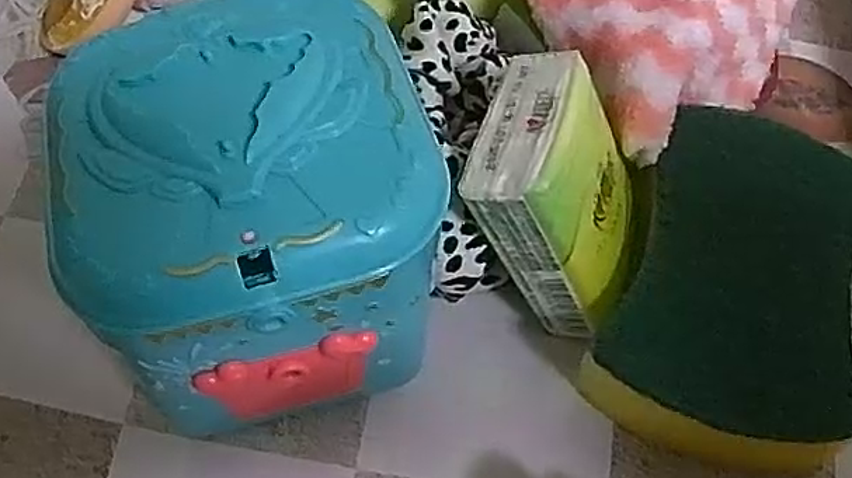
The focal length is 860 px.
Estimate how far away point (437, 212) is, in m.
0.166
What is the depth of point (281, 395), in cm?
20.6
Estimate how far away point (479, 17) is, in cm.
25.5
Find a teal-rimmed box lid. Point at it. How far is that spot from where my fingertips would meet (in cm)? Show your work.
Where the fingertips would meet: at (336, 477), depth ~ 13.1 cm
Teal-rimmed box lid: at (229, 129), depth ~ 17.1 cm
Forward = object depth - fingertip depth = 17.1 - 13.1 = 4.0 cm
Right of the fingertips ~ -2.2 cm
Down from the fingertips ~ -6.0 cm
Total distance = sqrt(forward**2 + right**2 + down**2) = sqrt(4.0**2 + (-2.2)**2 + (-6.0)**2) = 7.5 cm
